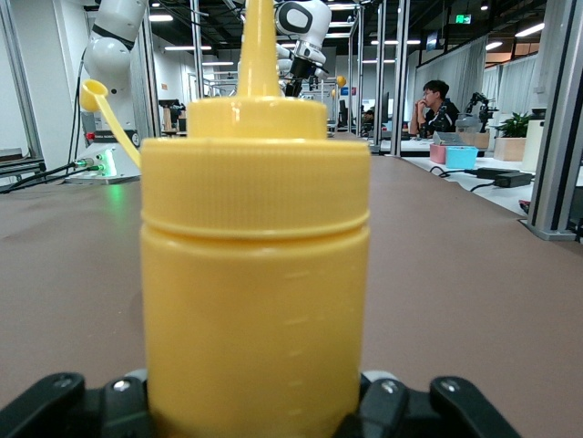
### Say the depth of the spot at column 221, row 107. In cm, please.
The depth is 7.9 centimeters.

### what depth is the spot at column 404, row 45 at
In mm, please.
I'd estimate 1556 millimeters.

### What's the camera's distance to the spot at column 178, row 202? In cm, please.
Estimated at 7.4 centimeters.

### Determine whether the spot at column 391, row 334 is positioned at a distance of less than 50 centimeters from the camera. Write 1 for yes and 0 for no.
1

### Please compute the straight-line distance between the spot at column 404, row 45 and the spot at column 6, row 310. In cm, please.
Looks like 168.2 centimeters.

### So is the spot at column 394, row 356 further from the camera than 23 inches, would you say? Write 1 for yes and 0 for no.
0

